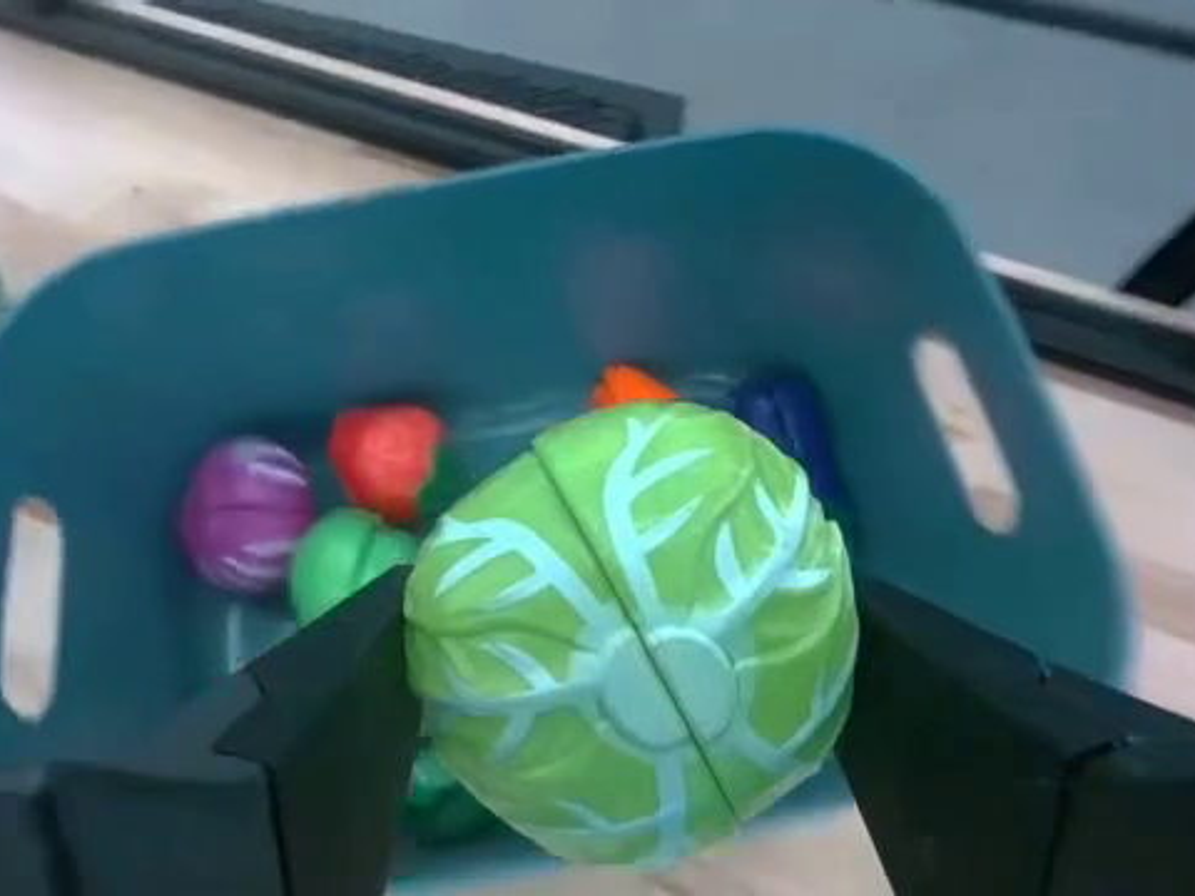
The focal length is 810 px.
Grasp planning: width of the green toy cabbage at (628, 633) in inches?
=> About 1.9 inches
Does the green toy cabbage at (628, 633) or the teal bin at (484, 275) sit farther from the camera?
=> The teal bin
